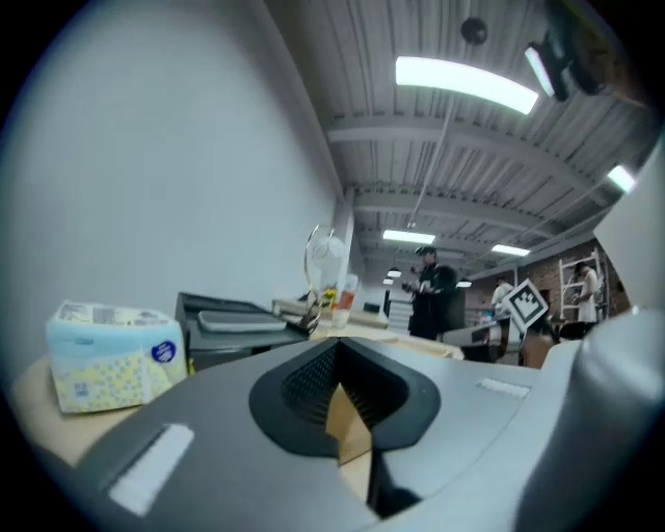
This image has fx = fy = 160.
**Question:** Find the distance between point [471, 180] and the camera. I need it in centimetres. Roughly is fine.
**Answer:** 226cm, roughly.

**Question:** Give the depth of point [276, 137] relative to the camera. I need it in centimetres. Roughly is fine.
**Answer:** Its depth is about 103cm.

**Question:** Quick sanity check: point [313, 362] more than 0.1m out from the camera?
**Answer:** Nope.

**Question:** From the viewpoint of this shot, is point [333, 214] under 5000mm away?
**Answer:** Yep.

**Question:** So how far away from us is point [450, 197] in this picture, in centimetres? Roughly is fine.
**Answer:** Around 291cm.

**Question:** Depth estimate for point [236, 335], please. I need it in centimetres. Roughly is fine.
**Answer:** Roughly 20cm from the viewpoint.

